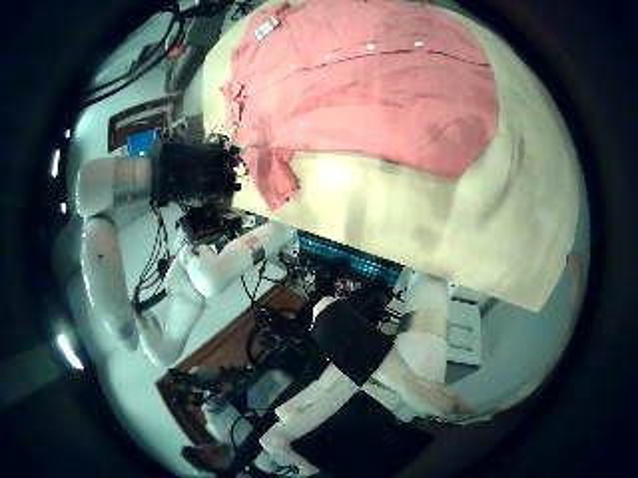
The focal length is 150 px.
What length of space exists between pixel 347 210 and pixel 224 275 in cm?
31.9

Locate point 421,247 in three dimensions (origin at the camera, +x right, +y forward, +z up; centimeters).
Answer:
(19.4, 23.2, -2.3)

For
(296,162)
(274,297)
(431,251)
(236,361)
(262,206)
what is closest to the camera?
(431,251)

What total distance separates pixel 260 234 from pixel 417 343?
1.416 feet

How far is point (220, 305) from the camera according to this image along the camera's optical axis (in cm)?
138.2

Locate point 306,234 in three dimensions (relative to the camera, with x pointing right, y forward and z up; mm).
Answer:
(-23, 463, 3)

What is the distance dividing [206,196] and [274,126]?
22.6 cm

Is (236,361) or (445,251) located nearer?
(445,251)

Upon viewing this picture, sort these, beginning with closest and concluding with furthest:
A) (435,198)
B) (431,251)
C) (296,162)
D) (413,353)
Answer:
(413,353)
(435,198)
(431,251)
(296,162)

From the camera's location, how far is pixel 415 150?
0.530 ft

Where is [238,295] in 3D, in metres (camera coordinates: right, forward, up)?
(-0.869, 1.547, -0.704)

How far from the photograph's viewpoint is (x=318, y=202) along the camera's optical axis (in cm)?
32.5

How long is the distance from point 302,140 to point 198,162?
0.585 ft

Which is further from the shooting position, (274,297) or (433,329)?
(274,297)

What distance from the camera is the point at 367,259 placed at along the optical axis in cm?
37.3

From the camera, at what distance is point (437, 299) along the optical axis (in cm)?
19.8

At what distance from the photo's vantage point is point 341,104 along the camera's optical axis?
20.0 centimetres

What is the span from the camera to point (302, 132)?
25.0cm

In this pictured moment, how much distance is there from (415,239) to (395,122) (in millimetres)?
196

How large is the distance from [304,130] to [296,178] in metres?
0.104

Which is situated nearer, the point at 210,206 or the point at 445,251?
the point at 445,251

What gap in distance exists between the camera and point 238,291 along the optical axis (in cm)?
158.0

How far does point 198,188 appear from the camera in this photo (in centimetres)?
18.2
